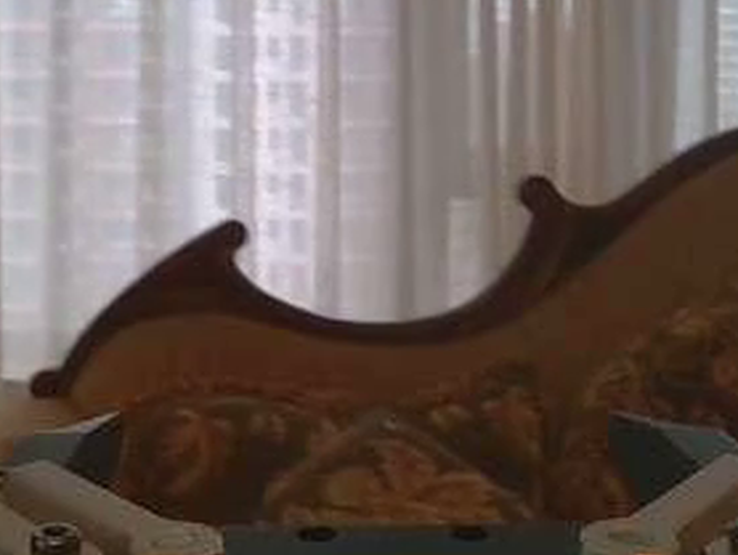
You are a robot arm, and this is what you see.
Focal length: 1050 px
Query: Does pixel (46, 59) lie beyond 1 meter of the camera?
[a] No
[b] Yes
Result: b
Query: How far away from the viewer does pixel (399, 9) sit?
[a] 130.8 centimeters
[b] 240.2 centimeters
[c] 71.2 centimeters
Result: b
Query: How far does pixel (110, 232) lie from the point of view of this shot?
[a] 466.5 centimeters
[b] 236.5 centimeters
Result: b
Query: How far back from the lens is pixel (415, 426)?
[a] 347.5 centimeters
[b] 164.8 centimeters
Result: b
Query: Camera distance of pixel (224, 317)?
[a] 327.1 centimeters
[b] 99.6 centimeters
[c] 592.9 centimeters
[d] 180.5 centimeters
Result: d
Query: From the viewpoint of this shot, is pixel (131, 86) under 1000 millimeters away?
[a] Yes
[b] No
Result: b
